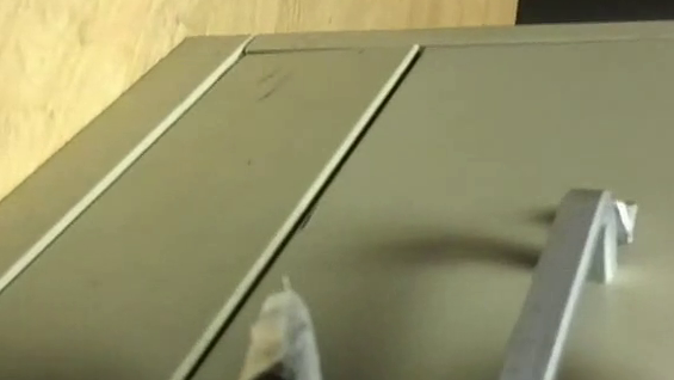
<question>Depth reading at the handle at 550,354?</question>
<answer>0.162 m.</answer>
